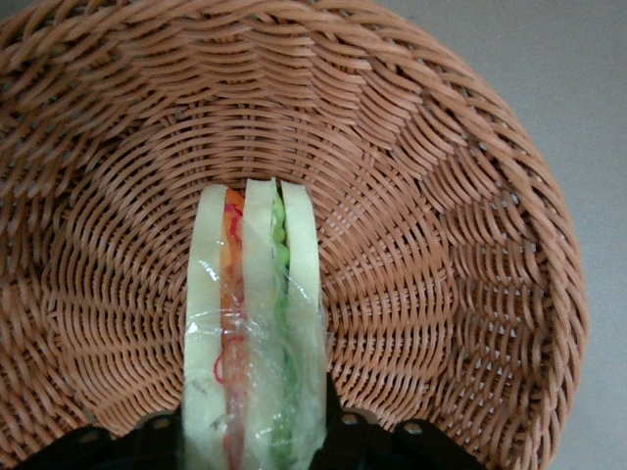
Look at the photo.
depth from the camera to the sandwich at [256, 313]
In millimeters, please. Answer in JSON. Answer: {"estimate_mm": 138}
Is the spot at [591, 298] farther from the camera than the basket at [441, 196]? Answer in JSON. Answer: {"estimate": true}
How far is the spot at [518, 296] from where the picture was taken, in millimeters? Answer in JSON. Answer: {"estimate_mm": 167}
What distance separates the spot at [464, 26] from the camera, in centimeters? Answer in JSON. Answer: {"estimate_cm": 17}
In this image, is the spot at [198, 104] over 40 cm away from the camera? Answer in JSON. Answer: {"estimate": false}
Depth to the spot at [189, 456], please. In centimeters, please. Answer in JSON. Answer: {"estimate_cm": 12}
